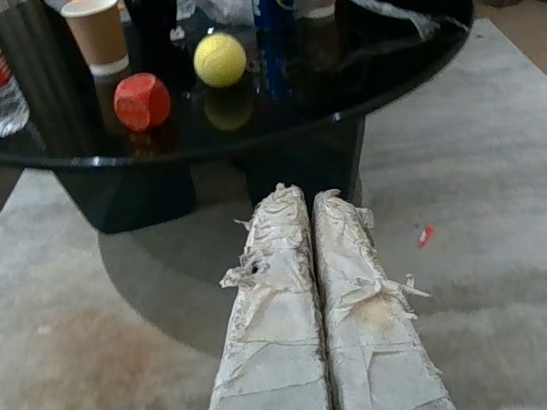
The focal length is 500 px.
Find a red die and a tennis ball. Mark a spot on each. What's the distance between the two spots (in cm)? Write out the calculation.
Red die: pixel (140, 93), depth ≈ 58.1 cm
Tennis ball: pixel (219, 54), depth ≈ 62.9 cm
Difference in the image plane ≈ 10.9 cm
Depth difference = 62.9 - 58.1 = 4.8 cm
Total distance = √(difference in the image plane² + depth difference²) = √(10.9² + 4.8²) = 11.9 cm
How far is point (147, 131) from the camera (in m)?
0.616
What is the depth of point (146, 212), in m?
1.117
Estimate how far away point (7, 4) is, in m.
1.716
